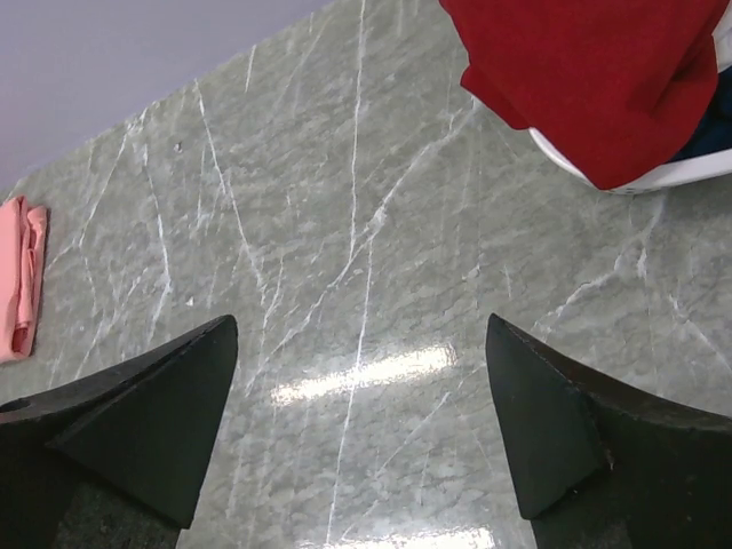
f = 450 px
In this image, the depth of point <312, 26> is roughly 50.4 centimeters.
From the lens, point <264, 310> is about 44.7 centimeters away.
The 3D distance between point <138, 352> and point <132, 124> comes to 31.1 centimeters.
